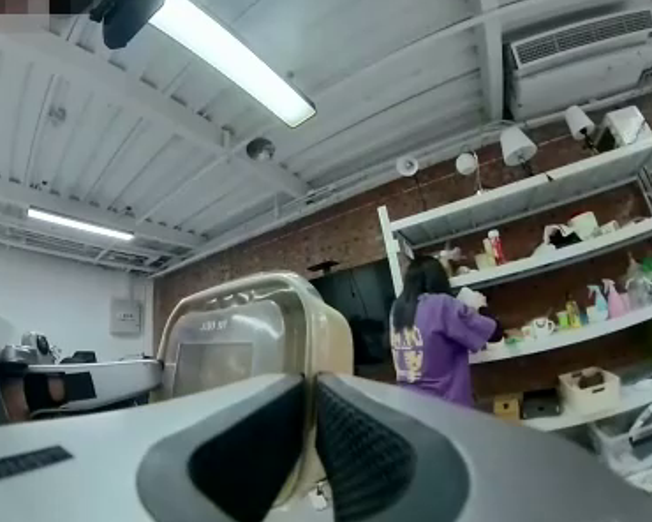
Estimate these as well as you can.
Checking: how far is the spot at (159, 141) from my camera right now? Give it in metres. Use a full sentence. From where the picture was taken, the spot at (159, 141) is about 1.79 metres away.
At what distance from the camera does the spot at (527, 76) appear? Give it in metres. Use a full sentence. The camera sees the spot at (527, 76) at a depth of 1.26 metres.
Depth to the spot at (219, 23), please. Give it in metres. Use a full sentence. The distance between the lens and the spot at (219, 23) is 0.82 metres.
